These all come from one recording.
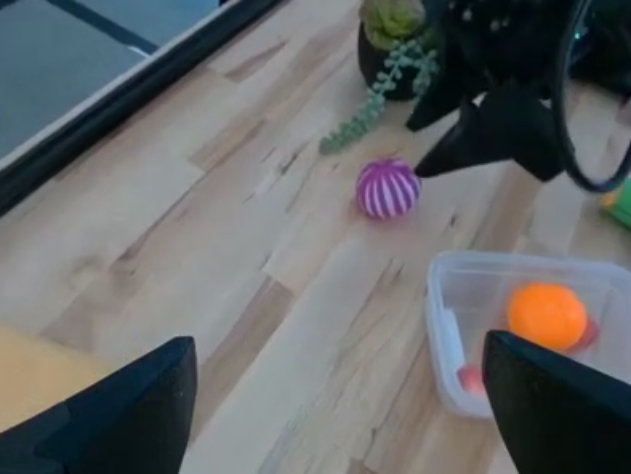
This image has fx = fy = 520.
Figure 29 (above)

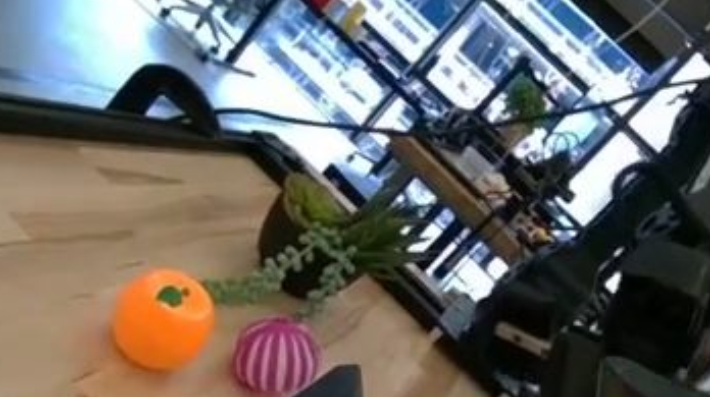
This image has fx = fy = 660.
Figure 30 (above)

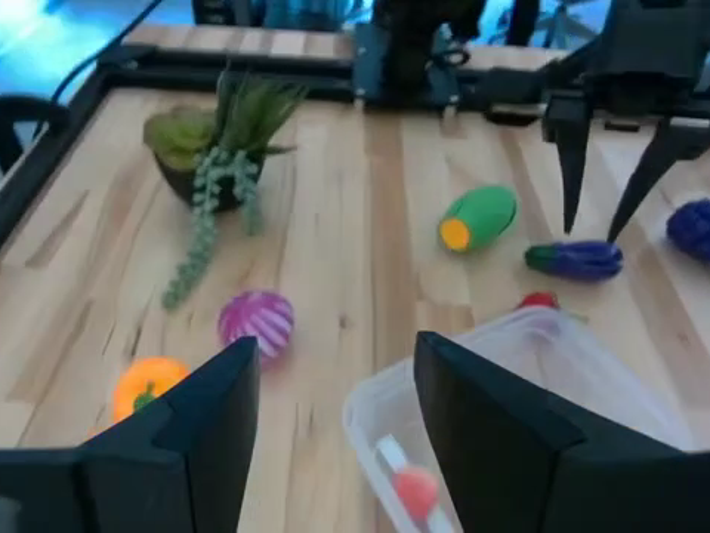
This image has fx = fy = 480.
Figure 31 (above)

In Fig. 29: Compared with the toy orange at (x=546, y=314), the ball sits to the left in the photo.
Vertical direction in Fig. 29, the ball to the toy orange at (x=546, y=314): down.
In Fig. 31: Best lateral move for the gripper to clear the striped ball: right.
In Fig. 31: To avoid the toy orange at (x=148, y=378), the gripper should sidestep right.
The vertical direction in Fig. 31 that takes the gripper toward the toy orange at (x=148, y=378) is down.
